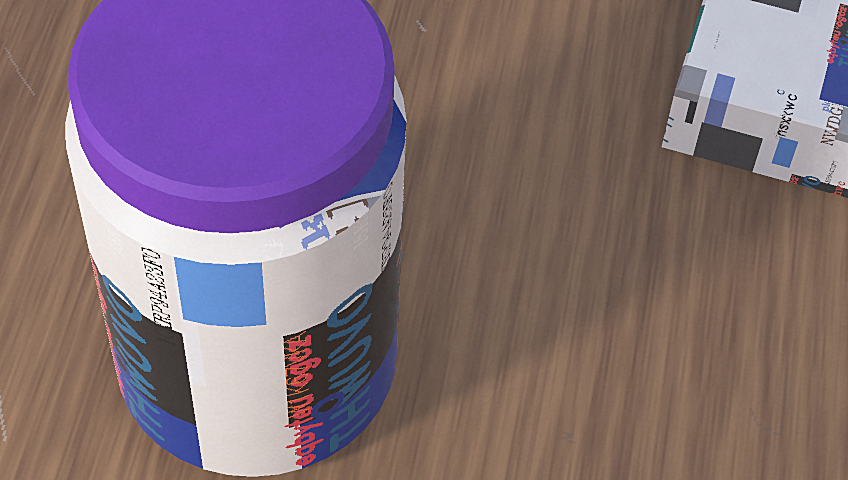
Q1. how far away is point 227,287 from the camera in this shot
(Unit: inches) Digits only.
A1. 14.7

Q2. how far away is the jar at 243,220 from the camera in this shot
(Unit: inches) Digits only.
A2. 14.1

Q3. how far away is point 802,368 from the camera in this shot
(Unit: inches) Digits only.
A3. 18.7

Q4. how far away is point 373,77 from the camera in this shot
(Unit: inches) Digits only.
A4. 14.5

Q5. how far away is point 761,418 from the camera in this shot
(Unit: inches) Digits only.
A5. 18.4

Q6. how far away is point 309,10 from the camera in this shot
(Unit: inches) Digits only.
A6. 14.8

